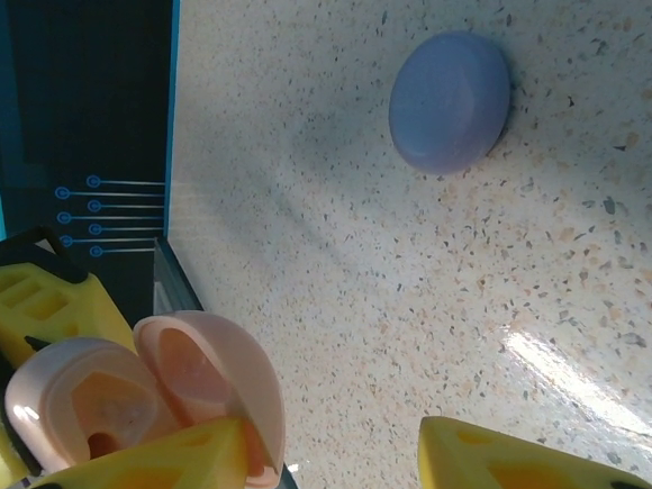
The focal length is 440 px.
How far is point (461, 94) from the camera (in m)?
0.143
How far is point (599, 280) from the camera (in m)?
0.129
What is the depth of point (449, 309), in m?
0.181
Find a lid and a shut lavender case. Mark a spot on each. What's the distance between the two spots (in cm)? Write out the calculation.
Lid: pixel (228, 394), depth ≈ 9.0 cm
Shut lavender case: pixel (450, 101), depth ≈ 14.7 cm
Offset in the image plane ≈ 10.3 cm
Depth offset = 14.7 - 9.0 = 5.7 cm
Total distance = √(offset in the image plane² + depth offset²) = √(10.3² + 5.7²) = 11.8 cm
